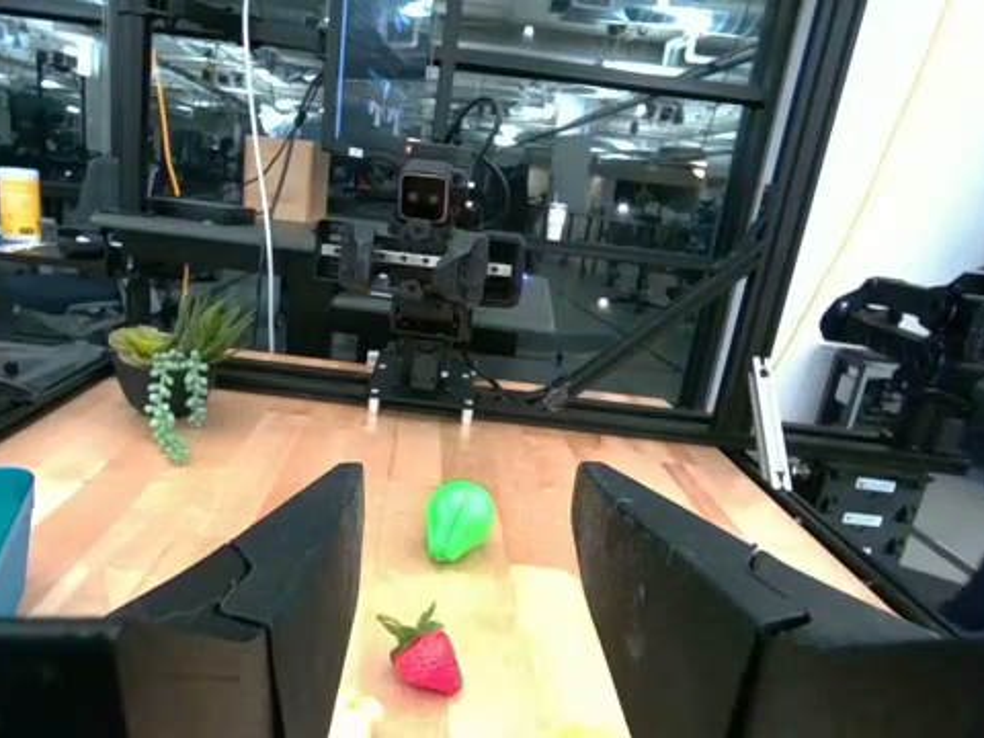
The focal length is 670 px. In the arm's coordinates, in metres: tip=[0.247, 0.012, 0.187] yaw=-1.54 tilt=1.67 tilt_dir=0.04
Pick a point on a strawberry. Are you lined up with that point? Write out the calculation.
Strawberry: pixel (425, 659)
Spot straight below the gripper: below the image
Gap right in the image ~ 0.019 m
Gap up in the image ~ 0.193 m
Image right, in the arm's axes = (cos(yaw), sin(yaw)) = (cos(-1.54), sin(-1.54)) = (0.031, -1.000)
Image up, in the arm's axes = (-sin(yaw), cos(yaw)) = (1.000, 0.031)
Move = gap right * image right + gap up * image up = 0.019 * (0.031, -1.000) + 0.193 * (1.000, 0.031) = (0.194, -0.013) m
Target = tip + move = (0.247, 0.012) + (0.194, -0.013) = (0.441, -0.001) m
Length of the move = sqrt(0.194**2 + (-0.013)**2) = 0.194 m
Lined up (within 0.02 m)? 0.194 >= 0.02, so no
